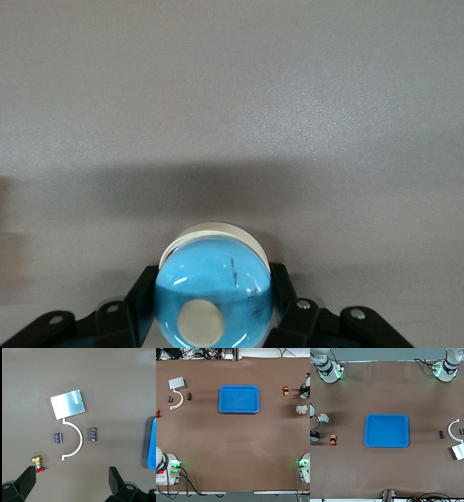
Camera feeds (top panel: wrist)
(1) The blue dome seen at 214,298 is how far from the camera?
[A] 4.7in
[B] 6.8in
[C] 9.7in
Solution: A
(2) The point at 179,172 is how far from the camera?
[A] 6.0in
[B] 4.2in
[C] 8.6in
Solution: A
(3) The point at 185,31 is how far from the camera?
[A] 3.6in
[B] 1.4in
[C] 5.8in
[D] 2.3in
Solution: C
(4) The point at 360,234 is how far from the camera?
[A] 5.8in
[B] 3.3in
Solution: A
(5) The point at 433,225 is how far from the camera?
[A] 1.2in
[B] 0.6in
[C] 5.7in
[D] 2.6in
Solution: C
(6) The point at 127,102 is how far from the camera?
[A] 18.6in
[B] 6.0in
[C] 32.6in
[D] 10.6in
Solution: B
